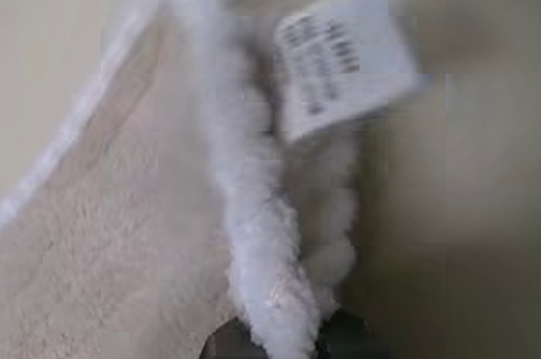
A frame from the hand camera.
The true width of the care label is 0.018 m.
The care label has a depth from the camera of 0.096 m.
